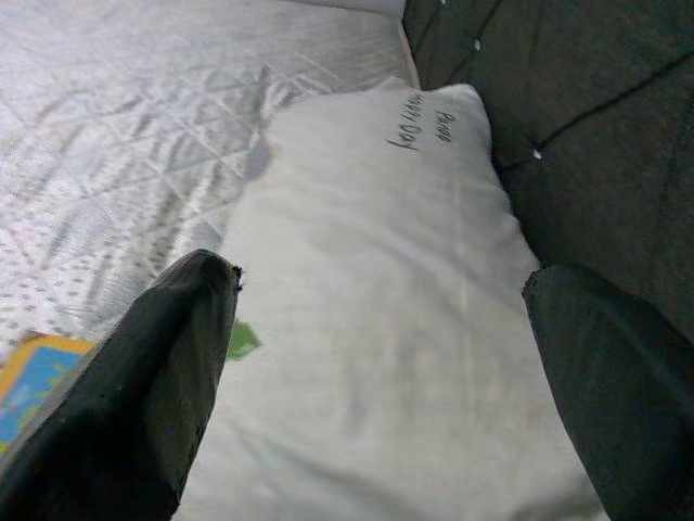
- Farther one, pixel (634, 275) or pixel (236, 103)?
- Pixel (236, 103)
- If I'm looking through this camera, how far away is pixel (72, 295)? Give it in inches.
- About 18.7 inches
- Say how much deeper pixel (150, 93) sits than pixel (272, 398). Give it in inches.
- About 19.5 inches
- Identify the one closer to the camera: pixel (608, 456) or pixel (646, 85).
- Pixel (608, 456)
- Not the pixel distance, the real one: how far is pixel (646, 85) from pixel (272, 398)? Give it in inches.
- About 13.2 inches
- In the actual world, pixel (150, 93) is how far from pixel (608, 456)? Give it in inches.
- About 34.3 inches
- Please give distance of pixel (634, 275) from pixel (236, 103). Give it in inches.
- About 27.6 inches
